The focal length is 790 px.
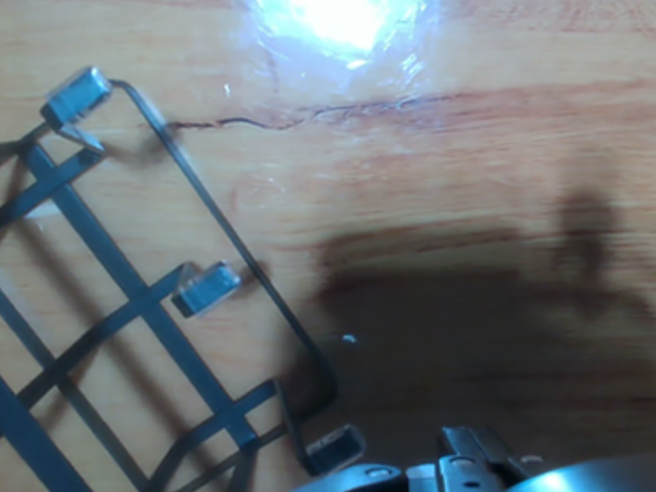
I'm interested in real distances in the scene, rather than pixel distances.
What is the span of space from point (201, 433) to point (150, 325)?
6.6 cm

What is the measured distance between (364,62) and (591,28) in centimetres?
11.3

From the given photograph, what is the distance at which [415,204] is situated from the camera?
16.26 inches

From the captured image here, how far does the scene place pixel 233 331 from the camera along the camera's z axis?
1.399 ft

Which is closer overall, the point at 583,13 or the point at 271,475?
the point at 583,13

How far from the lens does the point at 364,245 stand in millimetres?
417

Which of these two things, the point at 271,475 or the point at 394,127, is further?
the point at 271,475

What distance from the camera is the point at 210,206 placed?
414mm

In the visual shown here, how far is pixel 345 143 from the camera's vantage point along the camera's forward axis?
16.05 inches

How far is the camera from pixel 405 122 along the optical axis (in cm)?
40.5

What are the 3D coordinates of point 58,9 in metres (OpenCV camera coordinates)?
(-0.133, -0.117, 0.398)

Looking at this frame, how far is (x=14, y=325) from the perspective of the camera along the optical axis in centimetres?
42.5

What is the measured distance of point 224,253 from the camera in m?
0.419

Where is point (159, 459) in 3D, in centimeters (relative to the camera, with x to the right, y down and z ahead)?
(-9.3, 11.8, 43.8)

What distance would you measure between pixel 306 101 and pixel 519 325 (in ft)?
0.536

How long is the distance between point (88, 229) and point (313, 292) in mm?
122

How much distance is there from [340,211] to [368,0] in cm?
10.6

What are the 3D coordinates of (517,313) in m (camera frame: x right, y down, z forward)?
(0.101, 0.036, 0.422)

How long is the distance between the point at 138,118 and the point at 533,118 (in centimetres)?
20.1

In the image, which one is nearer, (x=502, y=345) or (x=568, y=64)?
(x=568, y=64)

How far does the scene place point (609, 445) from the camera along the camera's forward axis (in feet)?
1.426
